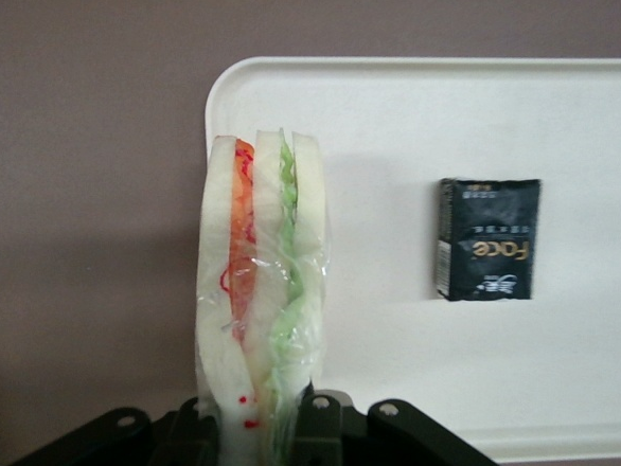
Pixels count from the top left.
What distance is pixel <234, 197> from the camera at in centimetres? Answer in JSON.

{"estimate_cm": 15.0}

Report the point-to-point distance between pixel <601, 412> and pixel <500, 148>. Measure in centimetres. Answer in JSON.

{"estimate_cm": 20.4}

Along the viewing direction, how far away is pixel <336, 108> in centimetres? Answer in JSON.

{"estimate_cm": 25.4}

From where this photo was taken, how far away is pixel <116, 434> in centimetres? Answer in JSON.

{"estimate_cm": 10.5}

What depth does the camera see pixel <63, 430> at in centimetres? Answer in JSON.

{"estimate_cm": 28.1}

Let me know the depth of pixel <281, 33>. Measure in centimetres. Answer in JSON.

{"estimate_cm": 24.9}

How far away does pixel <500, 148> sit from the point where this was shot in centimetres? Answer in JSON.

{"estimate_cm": 26.0}

